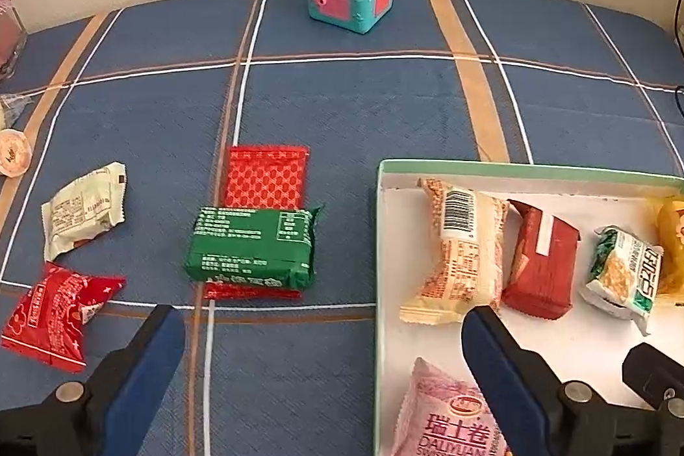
Sharing only one half of the picture, left or right, which half would mostly leave out the red packet seen at (x=46, y=324)? Answer: right
Treating the picture as a map oriented with south at the top, which is further south: the green packet seen at (x=266, y=248) or the red packet seen at (x=46, y=324)? Answer: the green packet
Suppose the red packet seen at (x=46, y=324) got nudged directly toward the green packet seen at (x=266, y=248). Would it move to the left or right in the image? Answer: right
